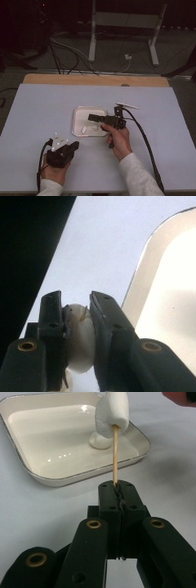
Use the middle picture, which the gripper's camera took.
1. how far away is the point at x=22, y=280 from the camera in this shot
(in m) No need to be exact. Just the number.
1.06
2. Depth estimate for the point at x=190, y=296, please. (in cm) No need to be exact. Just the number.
19
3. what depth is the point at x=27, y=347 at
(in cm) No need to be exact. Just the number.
7
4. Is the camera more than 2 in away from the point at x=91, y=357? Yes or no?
Yes
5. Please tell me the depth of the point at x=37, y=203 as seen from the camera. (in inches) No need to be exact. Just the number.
42
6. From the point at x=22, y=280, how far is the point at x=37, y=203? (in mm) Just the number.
377
